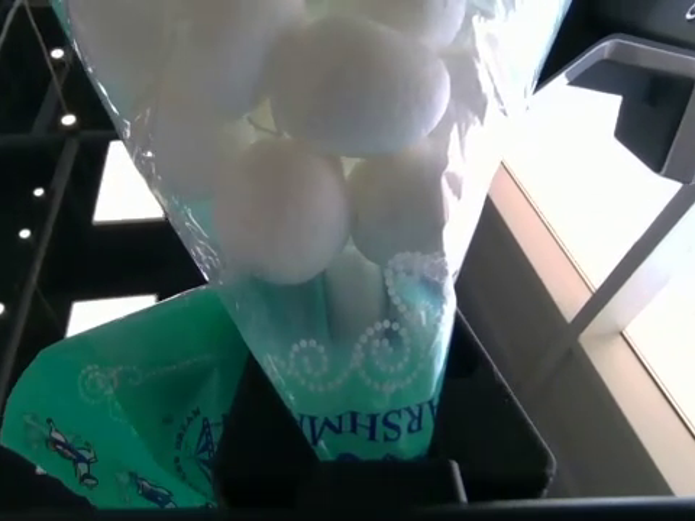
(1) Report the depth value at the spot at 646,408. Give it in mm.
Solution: 1857
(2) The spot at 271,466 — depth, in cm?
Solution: 6.9
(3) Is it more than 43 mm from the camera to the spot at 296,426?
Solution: Yes
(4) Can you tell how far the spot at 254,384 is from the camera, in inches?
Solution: 3.1
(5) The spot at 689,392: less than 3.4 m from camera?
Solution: Yes
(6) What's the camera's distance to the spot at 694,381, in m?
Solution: 1.933
